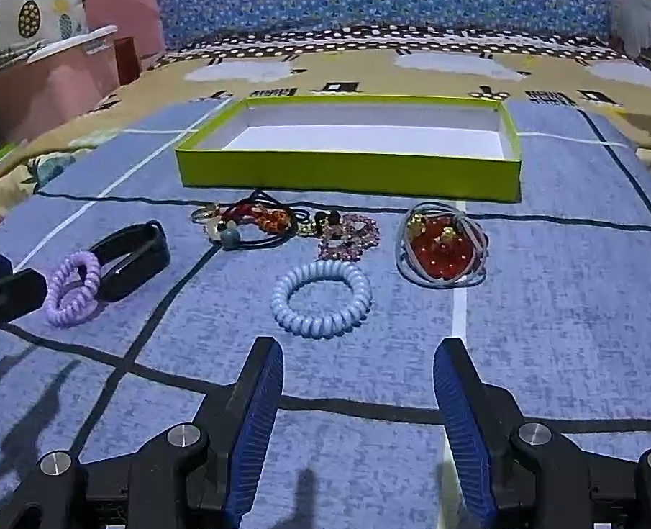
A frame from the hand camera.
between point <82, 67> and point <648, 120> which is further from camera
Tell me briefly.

That would be point <82, 67>.

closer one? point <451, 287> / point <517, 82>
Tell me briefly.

Point <451, 287>, it seems.

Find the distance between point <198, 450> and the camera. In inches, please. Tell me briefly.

Point <198, 450> sits about 3.0 inches away.

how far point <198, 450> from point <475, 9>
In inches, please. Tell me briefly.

61.8 inches or so.

